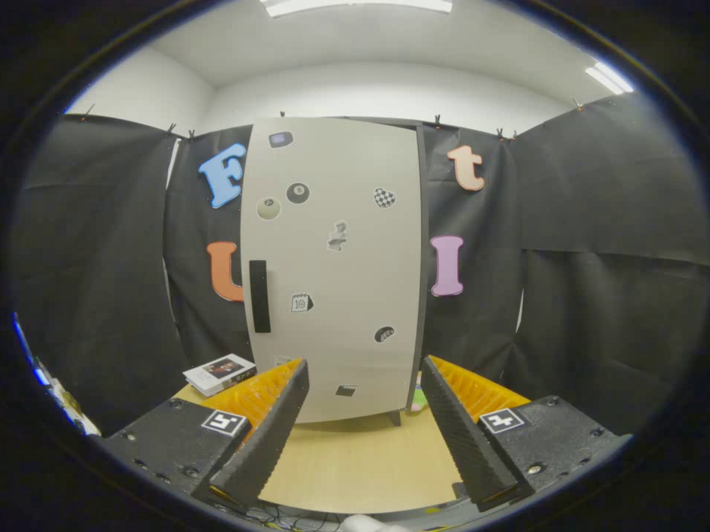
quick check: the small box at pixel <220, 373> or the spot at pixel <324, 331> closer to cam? The spot at pixel <324, 331>.
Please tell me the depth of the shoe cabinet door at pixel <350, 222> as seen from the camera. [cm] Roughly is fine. 46 cm.
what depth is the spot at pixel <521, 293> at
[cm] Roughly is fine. 104 cm.
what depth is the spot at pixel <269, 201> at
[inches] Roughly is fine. 16 in.
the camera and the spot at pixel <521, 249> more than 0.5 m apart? Yes.
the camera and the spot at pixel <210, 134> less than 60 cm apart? No.
